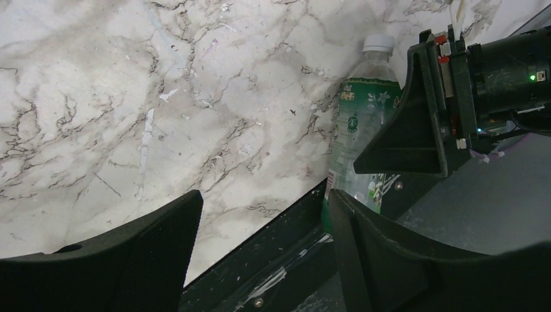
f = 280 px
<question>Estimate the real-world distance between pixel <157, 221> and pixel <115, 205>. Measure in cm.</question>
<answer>20.4</answer>
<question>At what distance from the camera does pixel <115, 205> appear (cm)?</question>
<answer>26.6</answer>
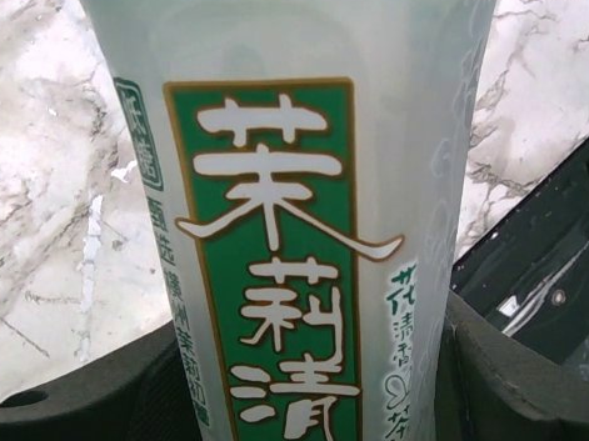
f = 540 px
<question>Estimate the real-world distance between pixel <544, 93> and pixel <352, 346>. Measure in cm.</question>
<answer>36.8</answer>
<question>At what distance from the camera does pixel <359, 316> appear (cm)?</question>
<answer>7.2</answer>
